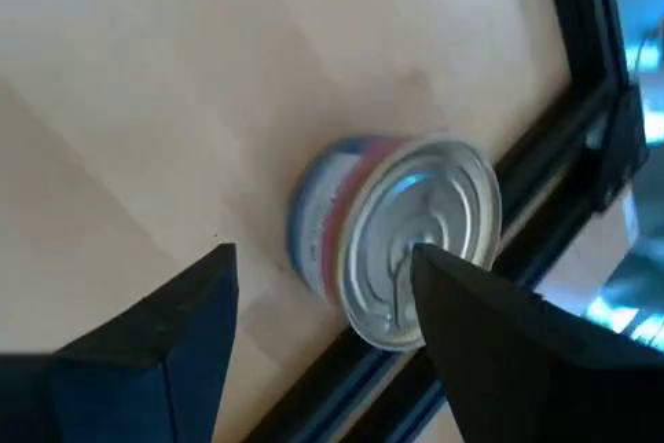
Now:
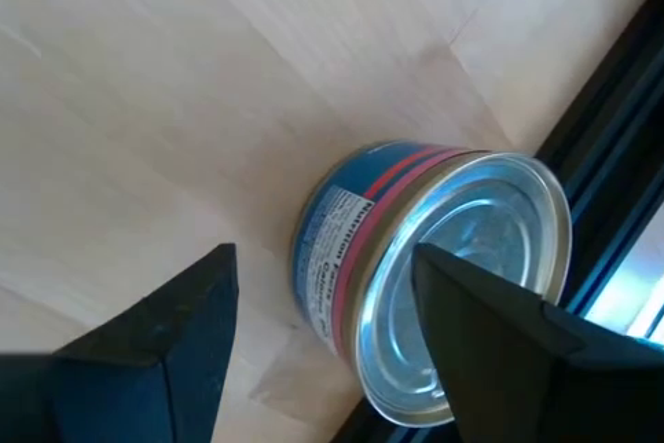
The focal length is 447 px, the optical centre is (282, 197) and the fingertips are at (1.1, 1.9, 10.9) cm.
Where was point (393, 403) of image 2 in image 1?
[363, 323]
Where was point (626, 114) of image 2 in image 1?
[547, 162]
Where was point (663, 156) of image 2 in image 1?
[571, 206]
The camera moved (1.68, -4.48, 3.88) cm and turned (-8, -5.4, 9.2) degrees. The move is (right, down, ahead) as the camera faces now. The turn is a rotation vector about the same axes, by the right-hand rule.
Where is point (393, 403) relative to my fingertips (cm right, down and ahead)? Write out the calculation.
Match in image 1: (363, 323)
Lens distortion: small
Corrected for the turn = (363, 323) rotated by (8, 5.4, -9.2) degrees = (419, 242)
Disparity in y = 242 - 403 = -161 px
Pixels from centre = 242 - 197 = 45 px
Depth = (focal length * move down - pixels from centre * move ahead) / disparity = (447 * (-4.48) - 45 * 3.88) / (-161) = (-2002.56 - 174.6) / (-161) = -2177.16 / (-161) = 13.5 cm
Right of the camera = (x - centre x) * depth / focal length = (393 - 282) * 13.5 / 447 = 3.4 cm
Down from the camera = (y - centre y) * depth / focal length = (403 - 197) * 13.5 / 447 = 6.2 cm
From the fingertips = (right, down, depth) - fingertips = (3.4, 6.2, 13.5) - (1.1, 1.9, 10.9) = (2.3, 4.3, 2.6) cm
Between the fingers? no
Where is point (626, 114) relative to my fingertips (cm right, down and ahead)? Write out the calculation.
Match in image 1: (547, 162)
Lens distortion: small
Corrected for the turn = (547, 162) rotated by (8, 5.4, -9.2) degrees = (601, 44)
Disparity in y = 44 - 114 = -70 px
Pixels from centre = 44 - 197 = -153 px
Depth = (focal length * move down - pixels from centre * move ahead) / disparity = (447 * (-4.48) - (-153) * 3.88) / (-70) = (-2002.56 - (-593.64)) / (-70) = -1408.92 / (-70) = 20.1 cm
Right of the camera ≈ 15.7 cm
Down from the camera ≈ -3.8 cm
From the fingertips = (right, down, depth) - fingertips = (15.7, -3.8, 20.1) - (1.1, 1.9, 10.9) = (14.6, -5.7, 9.2) cm
Between the fingers? no
